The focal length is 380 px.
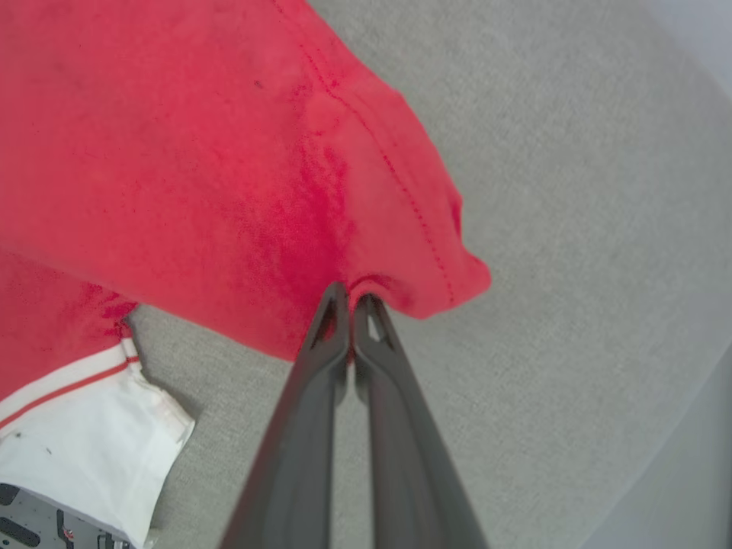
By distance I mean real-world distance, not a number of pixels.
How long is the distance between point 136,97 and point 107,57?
0.023 meters

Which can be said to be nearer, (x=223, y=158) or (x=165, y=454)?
(x=223, y=158)

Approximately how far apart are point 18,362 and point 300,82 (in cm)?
21.8

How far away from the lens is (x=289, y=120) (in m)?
0.186

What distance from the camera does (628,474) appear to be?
0.299 metres

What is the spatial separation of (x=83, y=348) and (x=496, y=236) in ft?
0.812

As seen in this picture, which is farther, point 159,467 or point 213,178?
point 159,467

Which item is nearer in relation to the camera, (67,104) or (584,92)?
(67,104)

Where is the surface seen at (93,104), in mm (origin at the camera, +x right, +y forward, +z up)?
(-131, 168, 82)

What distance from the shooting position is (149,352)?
0.204 meters

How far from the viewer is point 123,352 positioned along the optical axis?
19.7cm

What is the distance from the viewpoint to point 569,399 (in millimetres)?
269

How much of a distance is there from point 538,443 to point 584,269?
127 mm

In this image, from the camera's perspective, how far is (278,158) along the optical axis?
0.611 feet

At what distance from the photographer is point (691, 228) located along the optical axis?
0.887ft

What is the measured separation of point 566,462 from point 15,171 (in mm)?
384

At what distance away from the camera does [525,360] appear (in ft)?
0.832

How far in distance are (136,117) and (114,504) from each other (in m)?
0.224

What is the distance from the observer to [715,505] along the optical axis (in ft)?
2.619

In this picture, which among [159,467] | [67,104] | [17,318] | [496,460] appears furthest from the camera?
[496,460]

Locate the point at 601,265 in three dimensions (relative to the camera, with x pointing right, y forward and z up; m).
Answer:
(0.157, 0.254, 0.006)

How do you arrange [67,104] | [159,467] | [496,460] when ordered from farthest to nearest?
[496,460] → [159,467] → [67,104]

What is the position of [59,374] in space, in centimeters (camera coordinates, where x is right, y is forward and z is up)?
(-17.1, 19.5, -5.6)
